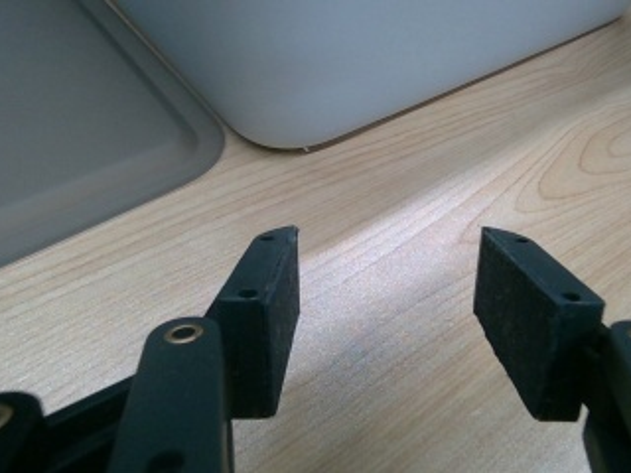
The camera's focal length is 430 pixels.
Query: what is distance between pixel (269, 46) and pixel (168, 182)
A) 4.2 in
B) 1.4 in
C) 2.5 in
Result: C) 2.5 in
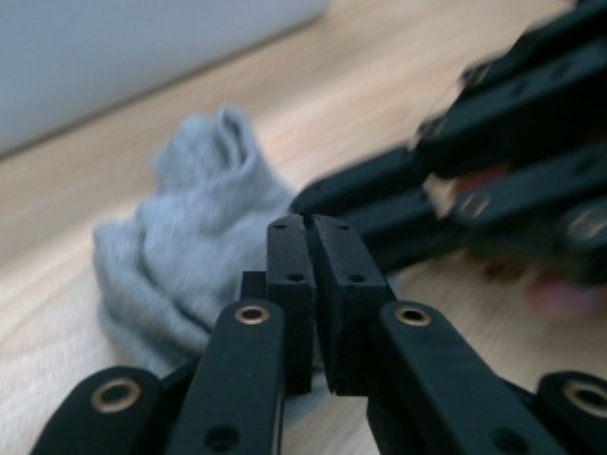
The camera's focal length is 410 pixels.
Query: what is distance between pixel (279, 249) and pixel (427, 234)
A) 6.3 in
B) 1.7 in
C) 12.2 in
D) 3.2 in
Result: B) 1.7 in
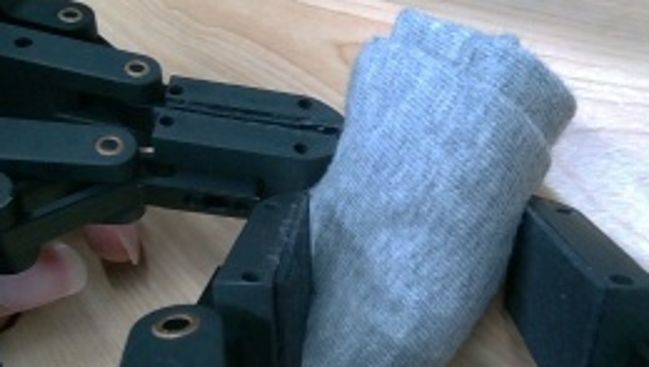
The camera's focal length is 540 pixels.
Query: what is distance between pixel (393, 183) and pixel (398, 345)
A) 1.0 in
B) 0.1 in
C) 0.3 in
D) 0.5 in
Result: A) 1.0 in
